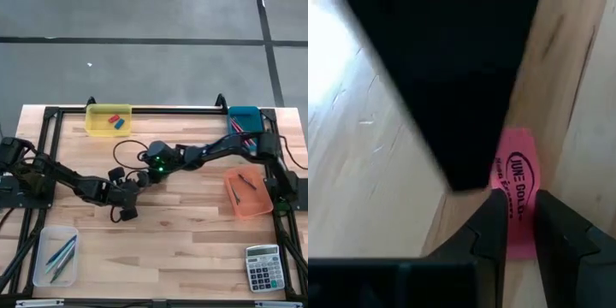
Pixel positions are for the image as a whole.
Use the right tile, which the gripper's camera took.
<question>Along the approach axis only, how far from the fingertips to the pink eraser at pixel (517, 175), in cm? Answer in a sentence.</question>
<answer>The approach-axis offset between the TCP and the pink eraser at pixel (517, 175) is 0.9 cm.</answer>
